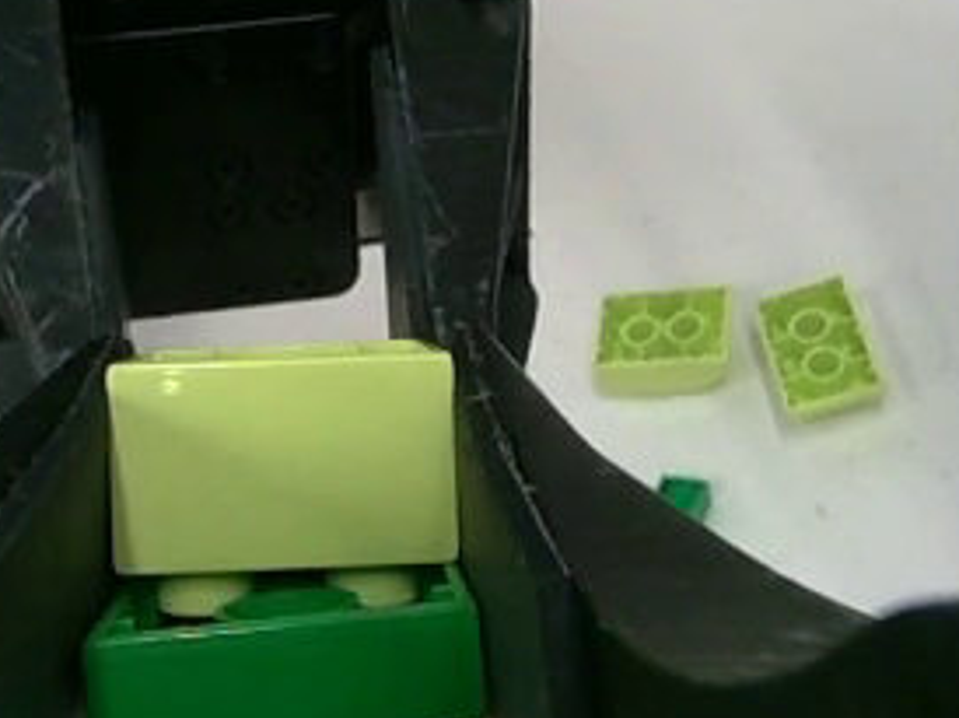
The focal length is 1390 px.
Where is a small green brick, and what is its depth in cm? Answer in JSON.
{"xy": [663, 344], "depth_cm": 48.5}
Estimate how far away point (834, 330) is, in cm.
46.0
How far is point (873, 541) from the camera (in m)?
0.427
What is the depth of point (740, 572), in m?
0.082
